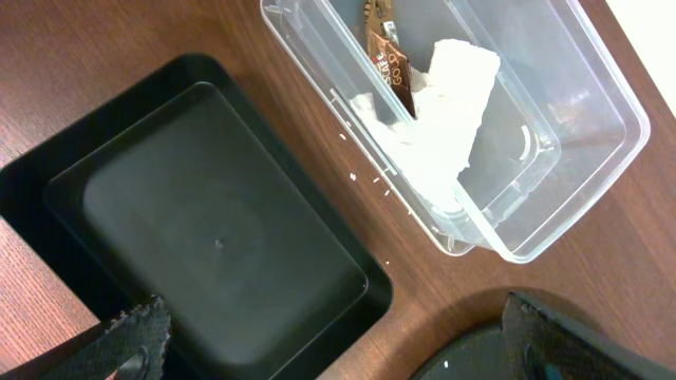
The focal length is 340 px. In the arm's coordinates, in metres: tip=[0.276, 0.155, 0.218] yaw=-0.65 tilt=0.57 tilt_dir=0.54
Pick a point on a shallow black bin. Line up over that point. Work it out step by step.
Shallow black bin: at (211, 232)
Spot straight below the gripper: (279, 243)
Error right in the image ~ -0.061 m
Error up in the image ~ 0.010 m
Image right, in the arm's axes = (cos(yaw), sin(yaw)) = (cos(-0.65), sin(-0.65)) = (0.796, -0.605)
Image up, in the arm's axes = (-sin(yaw), cos(yaw)) = (0.605, 0.796)
Move = error right * image right + error up * image up = -0.061 * (0.796, -0.605) + 0.010 * (0.605, 0.796) = (-0.043, 0.045) m
Goal = tip + move = (0.276, 0.155) + (-0.043, 0.045) = (0.233, 0.200) m
Distance to move = sqrt((-0.043)**2 + 0.045**2) = 0.062 m
Lined up before moving (within 0.02 m)? 0.062 >= 0.02, so no
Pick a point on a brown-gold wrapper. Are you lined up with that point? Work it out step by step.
Brown-gold wrapper: at (390, 63)
Spot straight below the gripper: (279, 243)
Error right in the image ~ 0.091 m
Error up in the image ~ 0.162 m
Image right, in the arm's axes = (cos(yaw), sin(yaw)) = (cos(-0.65), sin(-0.65)) = (0.796, -0.605)
Image up, in the arm's axes = (-sin(yaw), cos(yaw)) = (0.605, 0.796)
Move = error right * image right + error up * image up = 0.091 * (0.796, -0.605) + 0.162 * (0.605, 0.796) = (0.170, 0.074) m
Goal = tip + move = (0.276, 0.155) + (0.170, 0.074) = (0.446, 0.229) m
Distance to move = sqrt(0.170**2 + 0.074**2) = 0.185 m
Lined up (within 0.02 m)? 0.185 >= 0.02, so no
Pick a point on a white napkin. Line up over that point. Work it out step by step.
White napkin: at (449, 95)
Spot straight below the gripper: (279, 243)
Error right in the image ~ 0.157 m
Error up in the image ~ 0.143 m
Image right, in the arm's axes = (cos(yaw), sin(yaw)) = (cos(-0.65), sin(-0.65)) = (0.796, -0.605)
Image up, in the arm's axes = (-sin(yaw), cos(yaw)) = (0.605, 0.796)
Move = error right * image right + error up * image up = 0.157 * (0.796, -0.605) + 0.143 * (0.605, 0.796) = (0.211, 0.019) m
Goal = tip + move = (0.276, 0.155) + (0.211, 0.019) = (0.487, 0.174) m
Distance to move = sqrt(0.211**2 + 0.019**2) = 0.212 m
Lined up before moving (within 0.02 m)? 0.212 >= 0.02, so no
